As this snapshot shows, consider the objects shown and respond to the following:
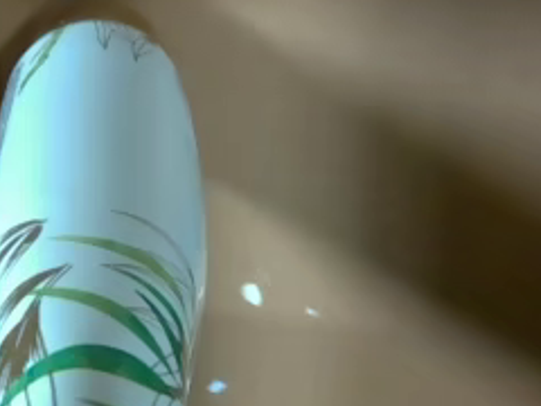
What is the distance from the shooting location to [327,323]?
0.841 feet

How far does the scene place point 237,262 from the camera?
0.848 feet

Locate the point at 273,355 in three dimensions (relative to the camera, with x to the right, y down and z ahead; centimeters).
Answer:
(0.0, 5.3, 26.1)

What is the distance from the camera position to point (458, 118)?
0.242 metres

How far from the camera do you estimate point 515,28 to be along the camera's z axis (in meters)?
0.237

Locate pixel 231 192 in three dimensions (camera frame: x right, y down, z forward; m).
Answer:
(-0.015, -0.003, 0.256)

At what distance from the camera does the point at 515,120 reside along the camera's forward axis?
24.0 centimetres

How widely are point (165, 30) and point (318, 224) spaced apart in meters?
0.084

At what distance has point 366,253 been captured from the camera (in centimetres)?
25.2

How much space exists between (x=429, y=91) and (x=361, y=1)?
3.5 cm

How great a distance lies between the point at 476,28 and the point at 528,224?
61 millimetres

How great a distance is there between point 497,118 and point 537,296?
0.183 ft

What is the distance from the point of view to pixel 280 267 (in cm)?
25.7

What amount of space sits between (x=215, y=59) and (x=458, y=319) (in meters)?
0.115

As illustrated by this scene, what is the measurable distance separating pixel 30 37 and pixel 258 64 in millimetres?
75

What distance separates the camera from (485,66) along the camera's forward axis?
0.239 metres

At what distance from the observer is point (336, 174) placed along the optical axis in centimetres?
25.0

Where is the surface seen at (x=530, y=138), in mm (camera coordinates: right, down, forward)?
(75, -19, 240)
